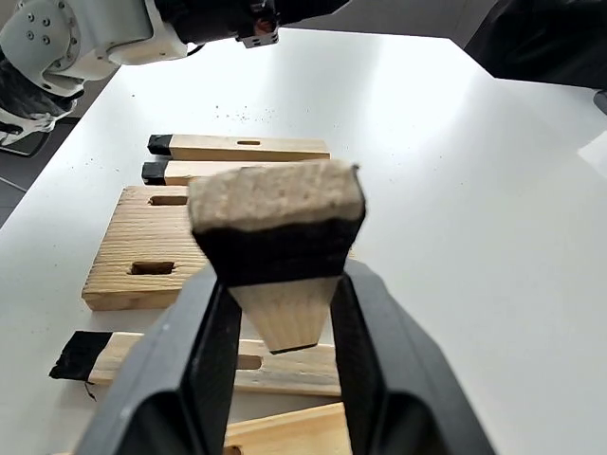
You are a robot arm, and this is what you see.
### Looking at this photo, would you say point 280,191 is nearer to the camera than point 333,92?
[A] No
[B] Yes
B

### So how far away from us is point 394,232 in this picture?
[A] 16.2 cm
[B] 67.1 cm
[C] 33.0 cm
C

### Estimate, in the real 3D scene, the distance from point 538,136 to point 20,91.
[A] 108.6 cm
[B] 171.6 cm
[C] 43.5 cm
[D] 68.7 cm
D

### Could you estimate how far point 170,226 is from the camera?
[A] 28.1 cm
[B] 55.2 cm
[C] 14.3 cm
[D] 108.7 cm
A

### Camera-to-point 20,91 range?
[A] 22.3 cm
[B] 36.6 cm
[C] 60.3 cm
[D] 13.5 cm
A

